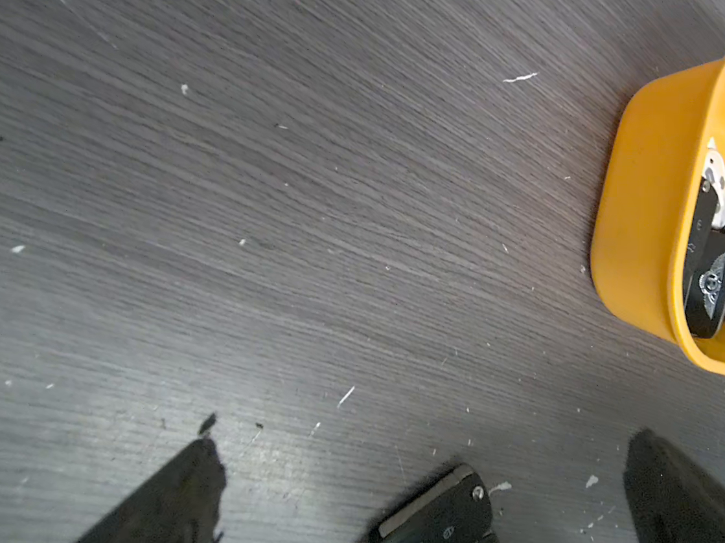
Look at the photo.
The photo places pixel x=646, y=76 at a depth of 24.6 cm.
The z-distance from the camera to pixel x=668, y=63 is 25.1 cm.
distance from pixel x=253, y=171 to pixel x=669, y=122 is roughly 20.6 cm
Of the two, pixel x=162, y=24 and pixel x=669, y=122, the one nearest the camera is pixel x=162, y=24.
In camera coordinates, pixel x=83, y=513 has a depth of 18.0 cm.
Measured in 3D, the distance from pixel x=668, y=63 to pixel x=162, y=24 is 29.1 cm.
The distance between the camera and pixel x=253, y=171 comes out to 17.9 cm.
